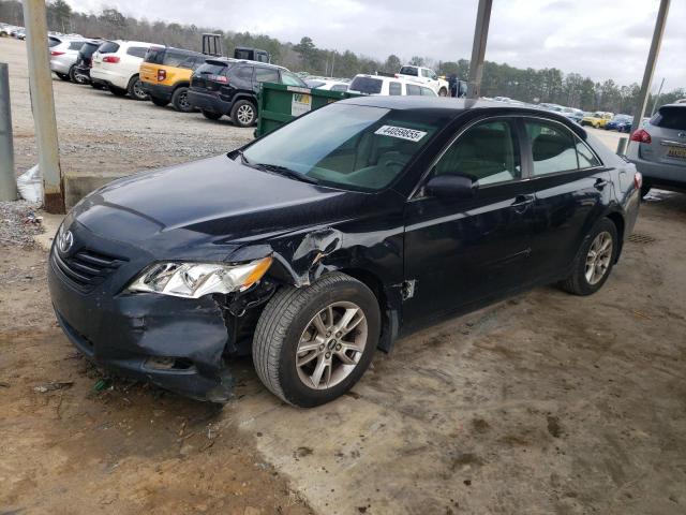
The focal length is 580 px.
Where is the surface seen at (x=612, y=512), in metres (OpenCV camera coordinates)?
(1.18, 1.11, 2.54)

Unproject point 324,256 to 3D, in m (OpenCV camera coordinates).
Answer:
(-0.09, 0.00, 2.86)

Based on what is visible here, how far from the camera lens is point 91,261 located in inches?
108

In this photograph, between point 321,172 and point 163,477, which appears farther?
point 321,172

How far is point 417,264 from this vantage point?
3.30m

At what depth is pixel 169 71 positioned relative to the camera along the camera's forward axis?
16531 mm

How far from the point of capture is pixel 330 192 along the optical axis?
3223mm

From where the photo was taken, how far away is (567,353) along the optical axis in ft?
13.2

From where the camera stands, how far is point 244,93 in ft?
49.1

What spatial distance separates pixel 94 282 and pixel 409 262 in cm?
162

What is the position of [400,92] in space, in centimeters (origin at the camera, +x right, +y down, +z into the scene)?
(160, -458, 1623)

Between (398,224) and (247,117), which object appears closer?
(398,224)

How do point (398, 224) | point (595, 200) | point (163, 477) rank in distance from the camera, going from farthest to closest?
point (595, 200) → point (398, 224) → point (163, 477)

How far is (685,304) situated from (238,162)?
413 cm

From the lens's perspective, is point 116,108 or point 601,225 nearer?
point 601,225

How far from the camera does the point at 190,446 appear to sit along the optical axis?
2730mm

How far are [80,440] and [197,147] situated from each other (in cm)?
868

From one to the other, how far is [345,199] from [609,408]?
1939 mm

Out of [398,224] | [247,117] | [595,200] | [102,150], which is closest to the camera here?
[398,224]

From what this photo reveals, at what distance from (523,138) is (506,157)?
9.9 inches

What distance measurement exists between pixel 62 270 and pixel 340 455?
1636mm

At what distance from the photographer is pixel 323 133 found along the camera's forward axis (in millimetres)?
3951

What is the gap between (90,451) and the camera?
8.72ft
